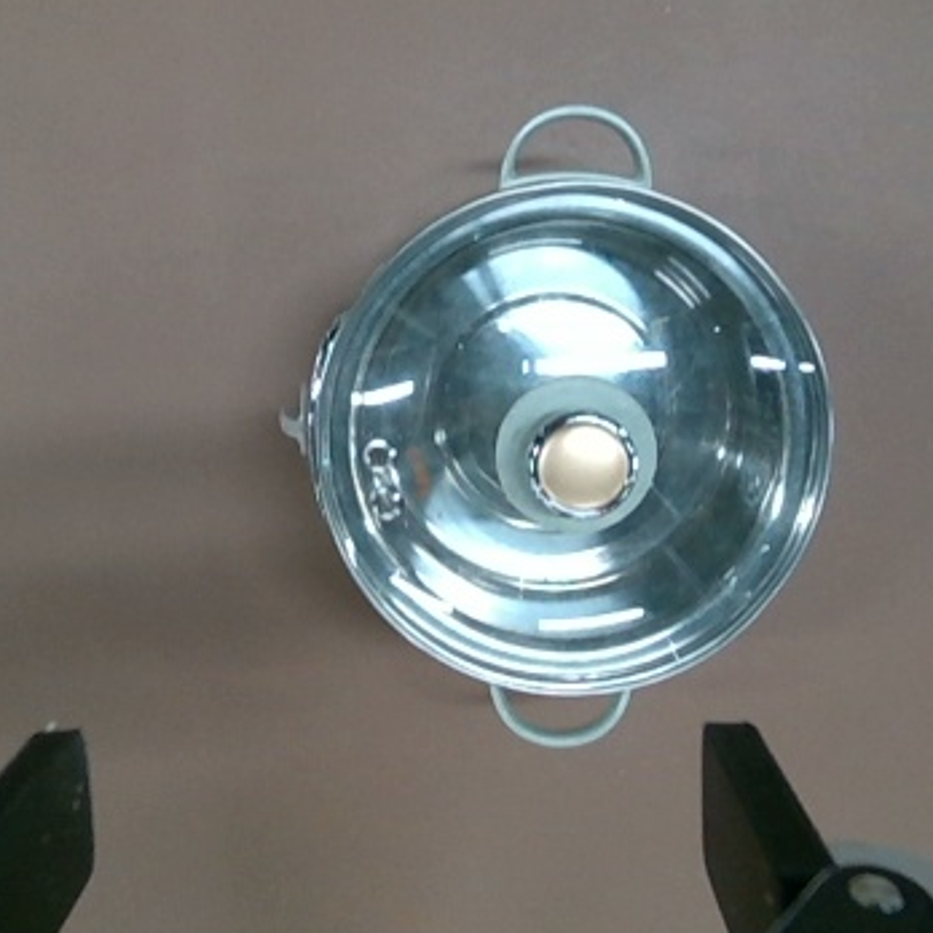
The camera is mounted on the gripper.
The pot is approximately 9 inches in width.
